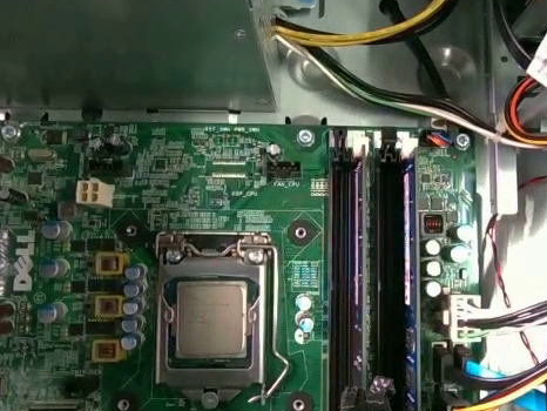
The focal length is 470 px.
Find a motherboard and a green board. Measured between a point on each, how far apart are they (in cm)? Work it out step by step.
Motherboard: pixel (180, 287), depth ≈ 19.9 cm
Green board: pixel (195, 177), depth ≈ 21.0 cm
Difference across the image ≈ 4.8 cm
Depth difference = 21.0 - 19.9 = 1.1 cm
Distance = √(difference across the image² + depth difference²) = √(4.8² + 1.1²) = 4.9 cm
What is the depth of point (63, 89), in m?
0.197
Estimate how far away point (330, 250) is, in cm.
20.8
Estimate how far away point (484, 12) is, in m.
0.232
